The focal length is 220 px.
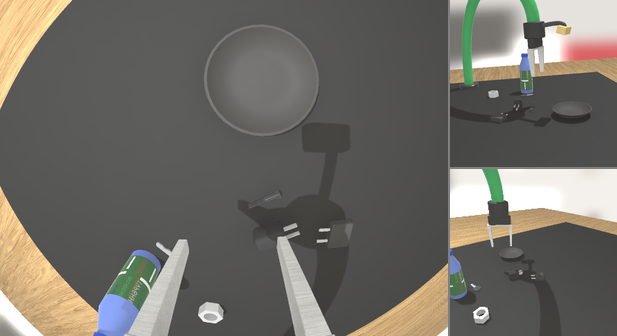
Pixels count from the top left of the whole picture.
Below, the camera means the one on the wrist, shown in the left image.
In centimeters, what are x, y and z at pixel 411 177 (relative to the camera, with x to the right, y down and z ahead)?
(29.2, 1.5, 24.7)

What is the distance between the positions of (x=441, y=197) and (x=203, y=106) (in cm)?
44.1

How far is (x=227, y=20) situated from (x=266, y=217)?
25.5 centimetres

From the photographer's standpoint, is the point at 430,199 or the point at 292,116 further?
the point at 430,199

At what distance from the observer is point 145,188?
279 mm

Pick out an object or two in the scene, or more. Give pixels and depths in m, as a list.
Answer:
- bolt (265, 199): 0.263 m
- bowl (261, 80): 0.229 m
- nut (211, 309): 0.315 m
- charger (270, 235): 0.250 m
- bottle (127, 294): 0.220 m

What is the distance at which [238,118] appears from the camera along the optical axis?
9.17 inches

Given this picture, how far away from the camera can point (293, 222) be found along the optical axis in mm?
278

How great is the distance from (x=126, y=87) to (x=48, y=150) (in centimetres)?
18.6

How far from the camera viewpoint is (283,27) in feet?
0.70

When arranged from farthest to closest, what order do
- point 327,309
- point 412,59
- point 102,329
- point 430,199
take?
point 327,309
point 430,199
point 412,59
point 102,329

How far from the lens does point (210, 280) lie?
1.034 ft

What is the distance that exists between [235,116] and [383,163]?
0.719ft

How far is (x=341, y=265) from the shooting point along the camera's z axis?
0.29 metres

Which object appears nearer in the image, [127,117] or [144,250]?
[127,117]

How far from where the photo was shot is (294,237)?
0.931ft

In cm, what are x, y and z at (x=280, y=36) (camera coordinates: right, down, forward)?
(5.9, -14.5, 20.2)

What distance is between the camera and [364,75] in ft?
0.71
